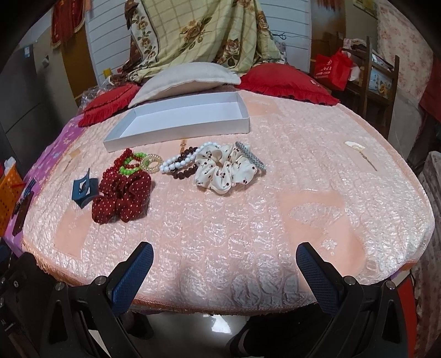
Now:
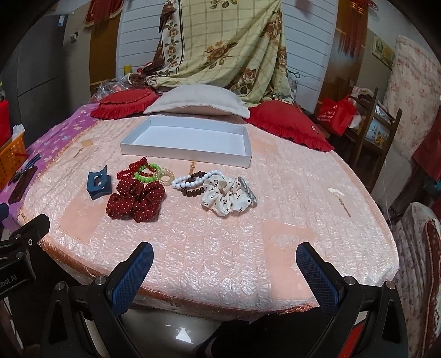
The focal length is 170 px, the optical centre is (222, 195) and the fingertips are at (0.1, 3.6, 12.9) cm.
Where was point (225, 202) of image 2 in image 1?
[224, 175]
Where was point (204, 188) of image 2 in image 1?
[197, 165]
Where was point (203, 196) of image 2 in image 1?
[196, 174]
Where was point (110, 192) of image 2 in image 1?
[96, 195]
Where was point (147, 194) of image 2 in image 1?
[129, 187]
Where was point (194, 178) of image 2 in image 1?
[184, 156]
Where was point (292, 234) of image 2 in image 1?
[317, 202]
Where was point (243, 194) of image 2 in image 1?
[244, 160]
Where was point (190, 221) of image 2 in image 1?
[185, 208]
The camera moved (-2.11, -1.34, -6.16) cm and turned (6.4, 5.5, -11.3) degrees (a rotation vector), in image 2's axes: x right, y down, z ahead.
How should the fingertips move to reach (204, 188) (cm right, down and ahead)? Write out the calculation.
Match in image 1: (197, 165)
Lens distortion: small
With the camera's turn undone = (197, 165) rotated by (-6.4, -5.5, 11.3) degrees = (185, 178)
Disparity in x = 185 − 204 = -19 px
Pixels from centre = 185 − 222 = -37 px
Depth = (focal length × move right − pixels from centre × move ahead) ÷ disparity = (170 × (-2.11) − (-37) × (-6.16)) ÷ (-19) = (-358.7 − 227.92) ÷ (-19) = -586.62 ÷ (-19) = 30.9 cm
Right of the camera ≈ -3.1 cm
Down from the camera ≈ -1.3 cm
From the fingertips = (right, down, depth) − fingertips = (-3.1, -1.3, 30.9) − (0.1, 3.6, 12.9) = (-3.2, -4.9, 18.0) cm
Between the fingers? no
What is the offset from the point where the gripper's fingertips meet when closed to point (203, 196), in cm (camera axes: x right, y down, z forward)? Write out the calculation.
Match in image 1: (196, 174)
Lens distortion: small
With the camera's turn undone = (196, 174) rotated by (-6.4, -5.5, 11.3) degrees = (182, 186)
Disparity in x = 182 − 203 = -21 px
Pixels from centre = 182 − 222 = -40 px
Depth = (focal length × move right − pixels from centre × move ahead) ÷ disparity = (170 × (-2.11) − (-40) × (-6.16)) ÷ (-21) = (-358.7 − 246.4) ÷ (-21) = -605.1 ÷ (-21) = 28.8 cm
Right of the camera = (x − centre x) × depth ÷ focal length = (203 − 222) × 28.8 ÷ 170 = -3.2 cm
Down from the camera = (y − centre y) × depth ÷ focal length = (196 − 195) × 28.8 ÷ 170 = 0.2 cm
From the fingertips = (right, down, depth) − fingertips = (-3.2, 0.2, 28.8) − (0.1, 3.6, 12.9) = (-3.3, -3.4, 15.9) cm
Between the fingers? no
